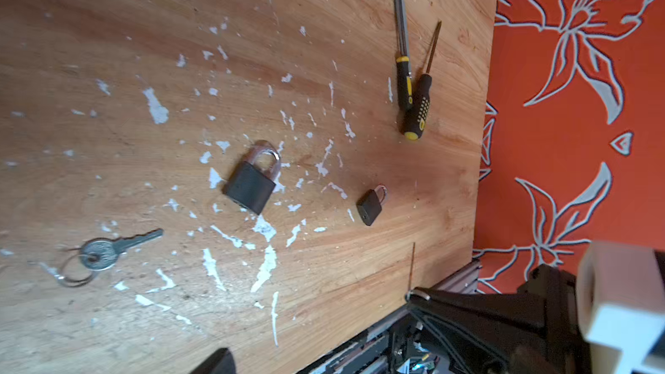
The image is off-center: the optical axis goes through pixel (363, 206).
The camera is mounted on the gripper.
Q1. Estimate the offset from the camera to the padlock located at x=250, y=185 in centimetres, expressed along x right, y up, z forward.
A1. (-9.4, 1.0, 22.1)

